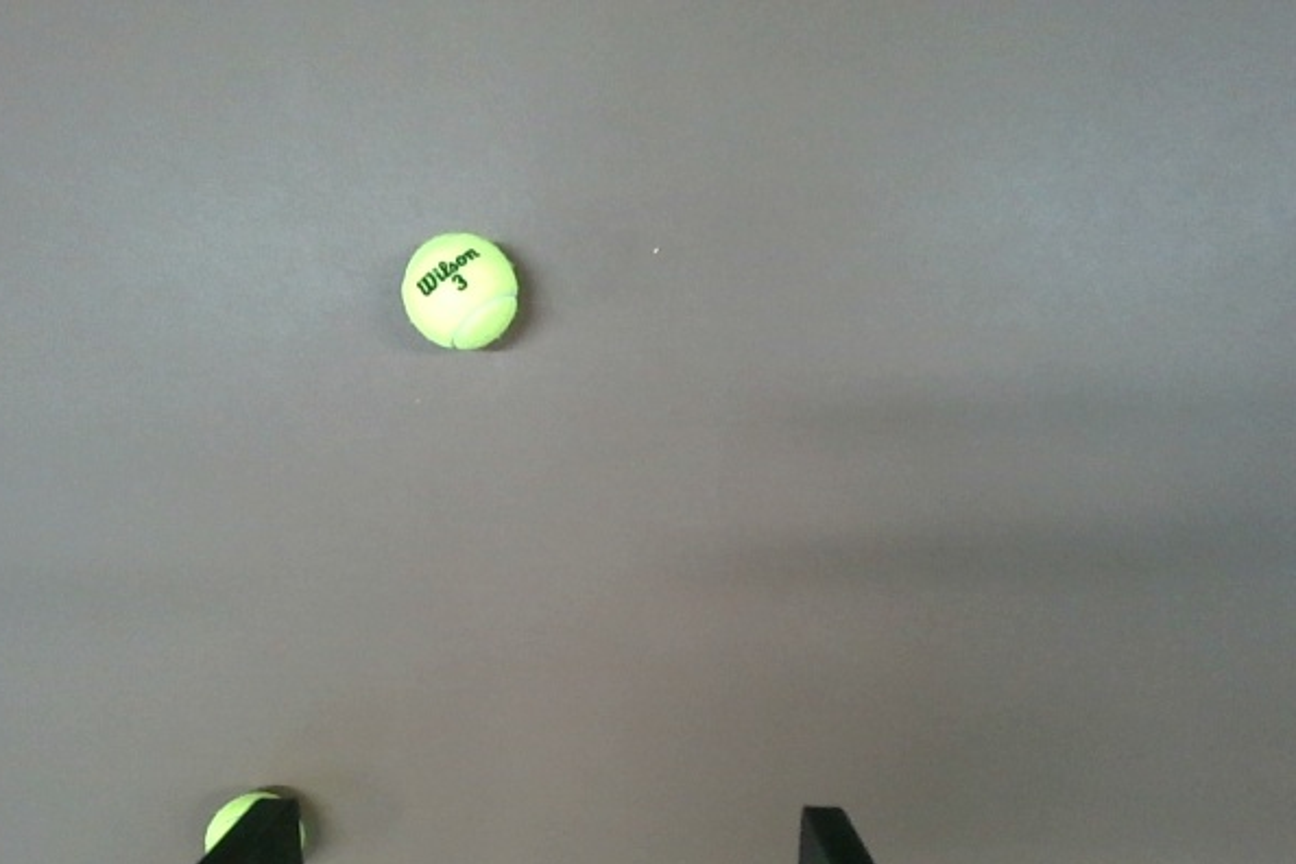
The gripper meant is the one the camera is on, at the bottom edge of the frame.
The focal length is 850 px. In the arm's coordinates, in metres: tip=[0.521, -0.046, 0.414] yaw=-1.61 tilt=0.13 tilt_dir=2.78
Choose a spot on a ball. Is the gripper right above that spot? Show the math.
Ball: at (459, 289)
Where the gripper would land: (613, 497)
Gap right in the image ≈ -0.084 m
Gap up in the image ≈ 0.134 m
Image right, in the arm's axes = (cos(yaw), sin(yaw)) = (cos(-1.61), sin(-1.61)) = (-0.039, -0.999)
Image up, in the arm's axes = (-sin(yaw), cos(yaw)) = (0.999, -0.039)
Move = gap right × image right + gap up × image up = -0.084 × (-0.039, -0.999) + 0.134 × (0.999, -0.039) = (0.137, 0.079) m
New position = tip + move = (0.521, -0.046) + (0.137, 0.079) = (0.658, 0.033) m
Length of the move = √(0.137² + 0.079²) = 0.158 m
Lined up (within 0.02 m)? 0.158 ≥ 0.02, so no
